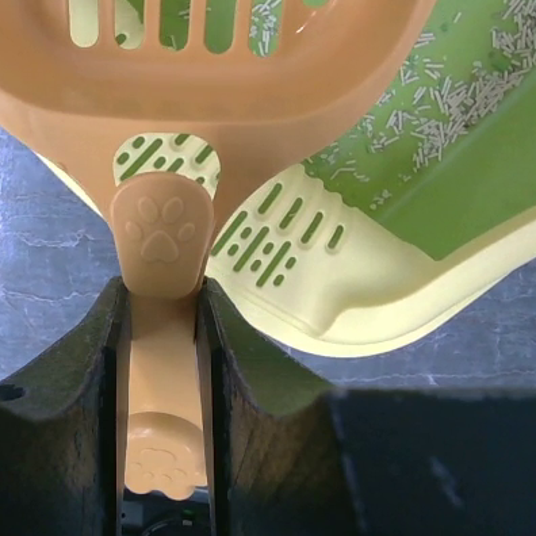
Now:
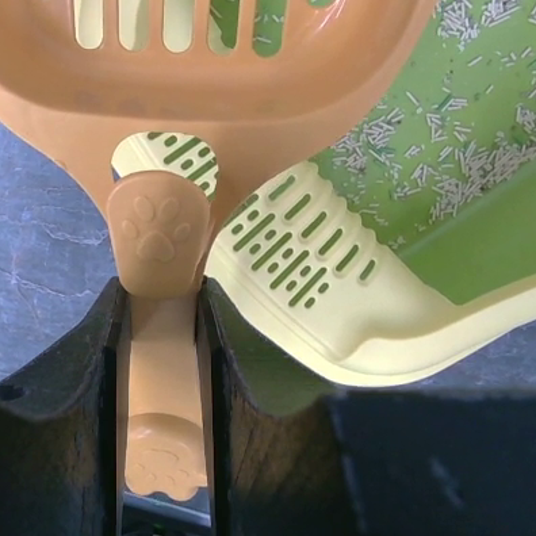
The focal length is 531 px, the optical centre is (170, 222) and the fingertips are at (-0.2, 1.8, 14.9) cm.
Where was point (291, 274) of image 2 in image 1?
[254, 253]
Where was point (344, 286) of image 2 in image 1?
[312, 257]
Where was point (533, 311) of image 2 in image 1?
[530, 251]
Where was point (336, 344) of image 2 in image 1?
[313, 318]
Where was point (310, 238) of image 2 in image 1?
[268, 213]
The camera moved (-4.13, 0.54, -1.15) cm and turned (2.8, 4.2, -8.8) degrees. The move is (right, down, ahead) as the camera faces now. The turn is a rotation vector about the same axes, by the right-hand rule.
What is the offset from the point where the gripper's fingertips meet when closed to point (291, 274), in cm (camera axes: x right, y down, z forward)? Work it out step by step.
In image 1: (254, 253)
Lens distortion: small
Corrected for the turn = (254, 253) rotated by (-2.8, -4.2, 8.8) degrees = (207, 288)
Shift in x = 207 - 291 = -84 px
Pixels from centre = 207 - 170 = 37 px
Depth = (focal length · move right - pixels from centre · move ahead) / shift = (531 · (-4.13) - 37 · (-1.15)) / (-84) = (-2193.03 - (-42.55)) / (-84) = -2150.48 / (-84) = 25.6 cm
Right of the camera = (x - centre x) · depth / focal length = (291 - 170) · 25.6 / 531 = 5.8 cm
Down from the camera = (y - centre y) · depth / focal length = (274 - 222) · 25.6 / 531 = 2.5 cm
Offset = (right, down, depth) - fingertips = (5.8, 2.5, 25.6) - (-0.2, 1.8, 14.9) = (6.0, 0.7, 10.7) cm
Would the fingertips close on that exact spot? no
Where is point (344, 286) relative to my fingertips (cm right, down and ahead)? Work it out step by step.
In image 1: (312, 257)
Lens distortion: small
Corrected for the turn = (312, 257) rotated by (-2.8, -4.2, 8.8) degrees = (263, 300)
Shift in x = 263 - 344 = -81 px
Pixels from centre = 263 - 170 = 93 px
Depth = (focal length · move right - pixels from centre · move ahead) / shift = (531 · (-4.13) - 93 · (-1.15)) / (-81) = (-2193.03 - (-106.95)) / (-81) = -2086.08 / (-81) = 25.8 cm
Right of the camera = (x - centre x) · depth / focal length = (344 - 170) · 25.8 / 531 = 8.5 cm
Down from the camera = (y - centre y) · depth / focal length = (286 - 222) · 25.8 / 531 = 3.1 cm
Offset = (right, down, depth) - fingertips = (8.5, 3.1, 25.8) - (-0.2, 1.8, 14.9) = (8.7, 1.3, 10.9) cm
Would the fingertips close on that exact spot? no
